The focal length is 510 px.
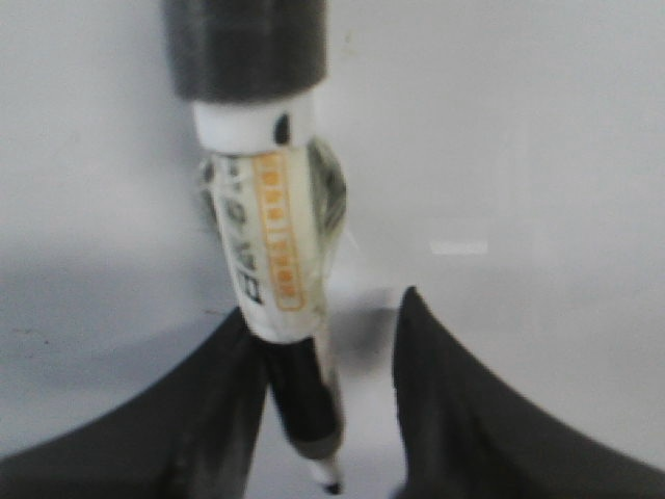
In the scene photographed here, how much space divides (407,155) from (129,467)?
0.264ft

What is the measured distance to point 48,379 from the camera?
0.456 ft

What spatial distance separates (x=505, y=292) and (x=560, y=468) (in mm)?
79

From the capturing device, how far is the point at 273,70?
0.069 meters

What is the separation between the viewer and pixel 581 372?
15.8cm

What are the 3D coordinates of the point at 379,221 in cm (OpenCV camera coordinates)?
(1.1, -0.1, 12.2)

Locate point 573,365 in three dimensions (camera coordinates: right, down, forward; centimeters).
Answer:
(7.3, 4.2, 15.6)

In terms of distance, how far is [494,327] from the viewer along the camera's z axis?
144mm

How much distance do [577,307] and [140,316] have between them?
0.389ft

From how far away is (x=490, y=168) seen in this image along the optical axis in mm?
117

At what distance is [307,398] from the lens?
4.31 inches

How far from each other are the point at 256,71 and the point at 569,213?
0.303ft

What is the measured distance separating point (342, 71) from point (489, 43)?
0.030 metres

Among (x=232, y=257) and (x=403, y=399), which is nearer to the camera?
(x=232, y=257)

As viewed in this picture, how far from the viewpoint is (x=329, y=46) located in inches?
3.95

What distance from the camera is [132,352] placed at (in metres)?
0.137

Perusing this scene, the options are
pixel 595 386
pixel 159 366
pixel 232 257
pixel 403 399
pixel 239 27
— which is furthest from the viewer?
pixel 595 386

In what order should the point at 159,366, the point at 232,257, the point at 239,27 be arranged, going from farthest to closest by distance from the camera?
the point at 159,366
the point at 232,257
the point at 239,27

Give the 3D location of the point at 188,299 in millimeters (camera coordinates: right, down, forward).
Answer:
(-37, 19, 130)

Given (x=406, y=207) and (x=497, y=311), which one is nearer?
(x=406, y=207)

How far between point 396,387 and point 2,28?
0.108m

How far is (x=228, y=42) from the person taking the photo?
0.066 metres

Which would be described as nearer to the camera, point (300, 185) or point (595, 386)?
point (300, 185)
